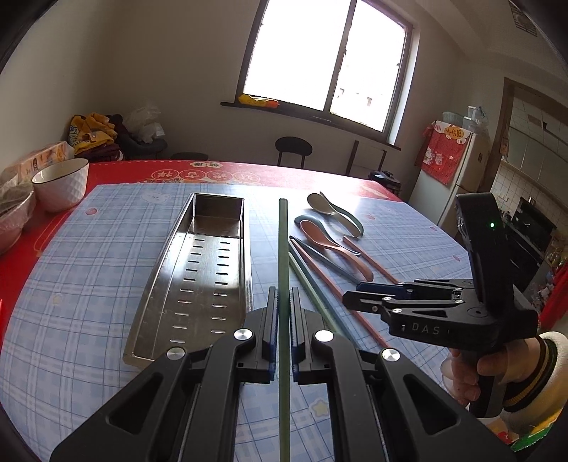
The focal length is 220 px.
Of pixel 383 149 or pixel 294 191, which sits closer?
pixel 294 191

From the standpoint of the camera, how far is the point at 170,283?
8.64 inches

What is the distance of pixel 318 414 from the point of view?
13.3cm

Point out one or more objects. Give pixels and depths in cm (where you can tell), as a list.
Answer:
- long metal tray (199,284): 22.9 cm
- tabletop (89,284)
- green chopstick (283,249): 13.1 cm

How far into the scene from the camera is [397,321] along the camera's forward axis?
12.6 centimetres

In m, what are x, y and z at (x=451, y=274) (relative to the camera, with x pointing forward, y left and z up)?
(0.364, -0.365, -0.083)

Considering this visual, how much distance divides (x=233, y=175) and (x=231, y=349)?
1.781 feet

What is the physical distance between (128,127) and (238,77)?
70.2cm

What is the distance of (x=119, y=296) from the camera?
180 mm

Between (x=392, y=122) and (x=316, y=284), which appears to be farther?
(x=392, y=122)

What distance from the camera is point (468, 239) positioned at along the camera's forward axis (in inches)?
4.10

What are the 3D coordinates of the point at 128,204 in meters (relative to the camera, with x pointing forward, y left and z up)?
(0.333, 0.288, 0.061)

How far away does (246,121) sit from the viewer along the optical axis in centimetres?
122.3

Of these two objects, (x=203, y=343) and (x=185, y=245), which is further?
(x=185, y=245)

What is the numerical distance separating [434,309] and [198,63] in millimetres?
1458

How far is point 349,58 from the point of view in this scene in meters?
1.245

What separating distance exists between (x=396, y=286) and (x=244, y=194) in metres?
0.361

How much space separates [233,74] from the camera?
1.030 m
